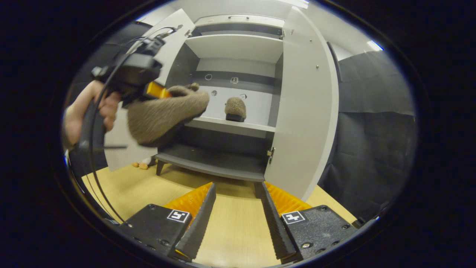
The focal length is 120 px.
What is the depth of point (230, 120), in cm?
38.5
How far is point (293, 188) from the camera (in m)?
0.183
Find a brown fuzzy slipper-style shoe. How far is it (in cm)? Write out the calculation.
Pixel: (235, 108)
Opposite edges: (224, 109), (245, 109)
Size in the image = 245 - 224 = 21 px
Actual size ≈ 6.7 cm
Distance from the camera = focal length * actual size / size in the image = 120 * 6.7 / 21 = 38.3 cm
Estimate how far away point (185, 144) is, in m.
0.639
